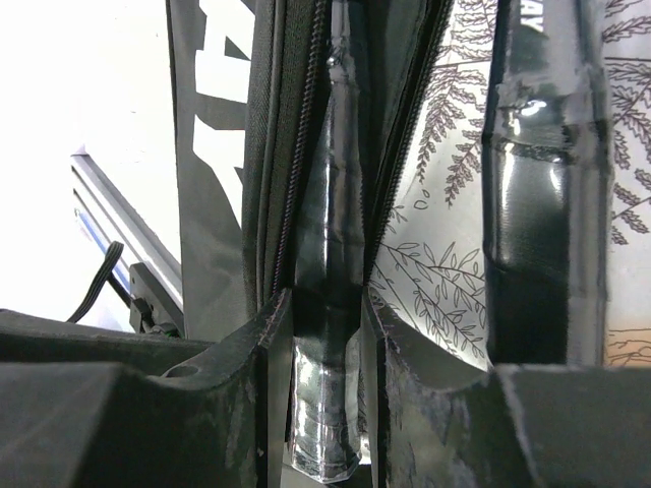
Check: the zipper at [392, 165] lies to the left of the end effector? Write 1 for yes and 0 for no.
0
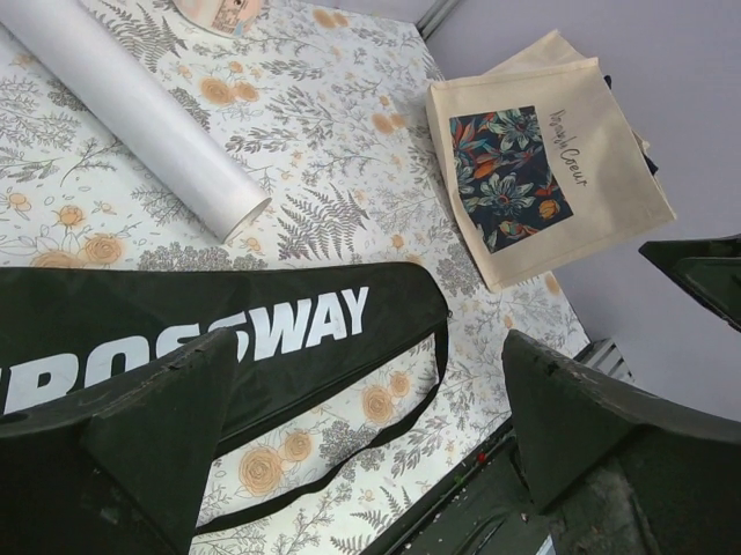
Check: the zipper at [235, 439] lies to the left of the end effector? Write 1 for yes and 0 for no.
1
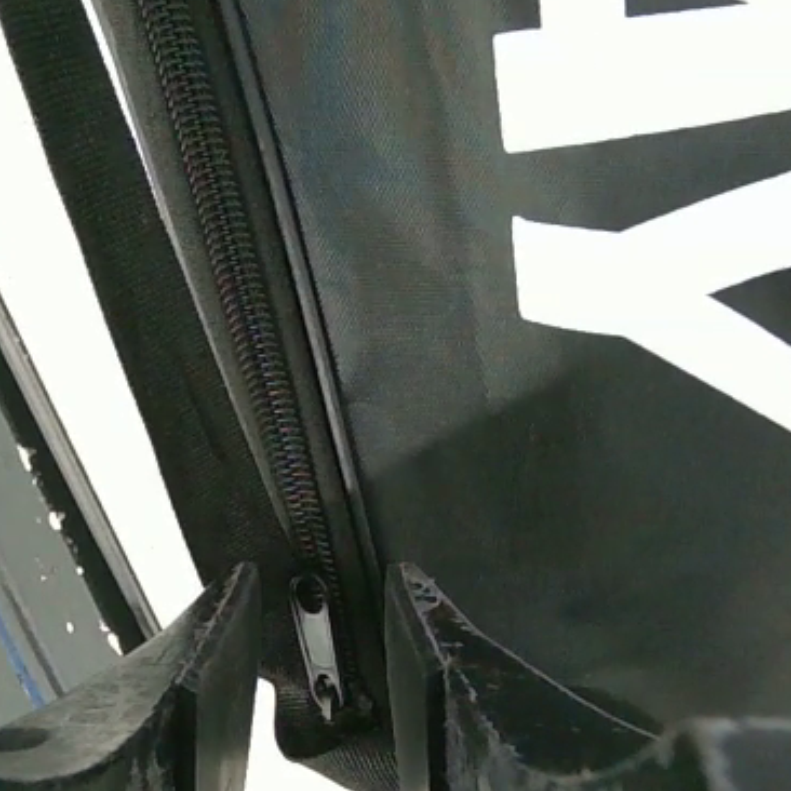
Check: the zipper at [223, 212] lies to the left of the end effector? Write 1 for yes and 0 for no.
1
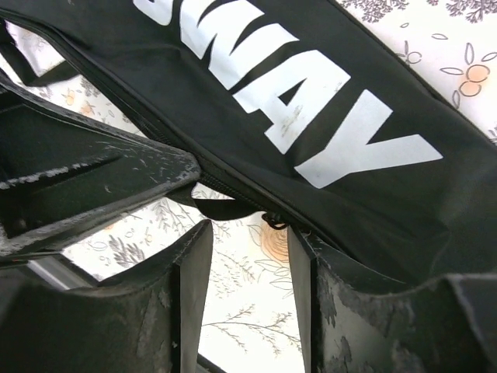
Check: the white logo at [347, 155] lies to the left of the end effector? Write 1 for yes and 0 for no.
0
